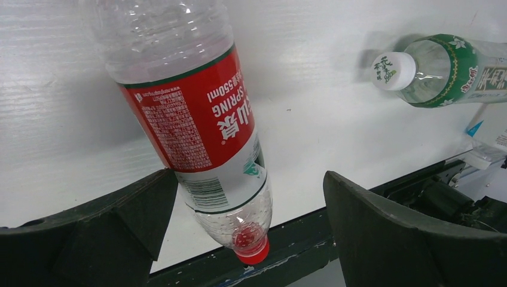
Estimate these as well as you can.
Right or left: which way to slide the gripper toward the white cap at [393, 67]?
right
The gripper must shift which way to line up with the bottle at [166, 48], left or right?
left
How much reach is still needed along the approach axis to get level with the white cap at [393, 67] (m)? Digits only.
0.094
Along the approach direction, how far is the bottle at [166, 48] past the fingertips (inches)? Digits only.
0.6
